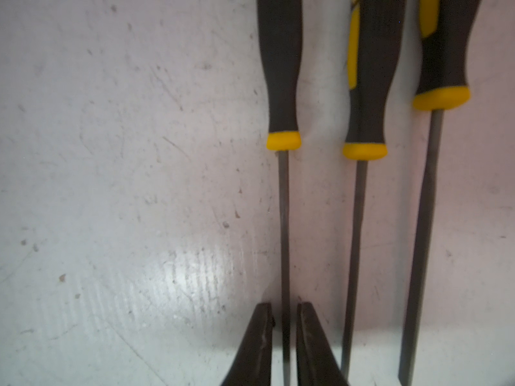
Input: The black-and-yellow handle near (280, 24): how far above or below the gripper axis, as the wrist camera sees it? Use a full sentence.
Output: Relative to where the jaws point in the wrist view, the black-and-yellow handle near (280, 24) is 101 millimetres up.
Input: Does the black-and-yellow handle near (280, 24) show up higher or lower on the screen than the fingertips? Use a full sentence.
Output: The black-and-yellow handle near (280, 24) is higher in the picture.
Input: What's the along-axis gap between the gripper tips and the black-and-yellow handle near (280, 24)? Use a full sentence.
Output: To be level with the black-and-yellow handle near (280, 24), the gripper must still advance 18 millimetres.
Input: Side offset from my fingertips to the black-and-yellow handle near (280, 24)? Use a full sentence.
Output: Measured left/right from the fingertips, the black-and-yellow handle near (280, 24) sits 3 millimetres to the left.
